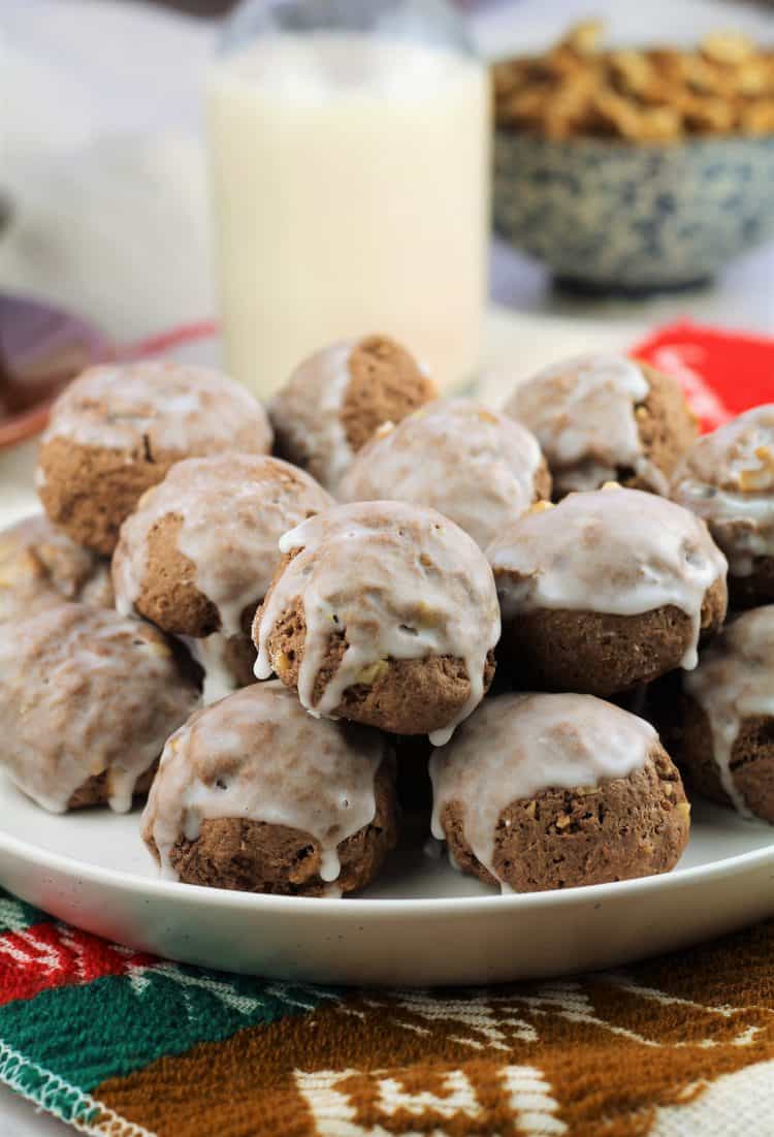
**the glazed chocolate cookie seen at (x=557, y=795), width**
~4.2 cm

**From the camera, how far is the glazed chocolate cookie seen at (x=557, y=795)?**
~37.7 cm

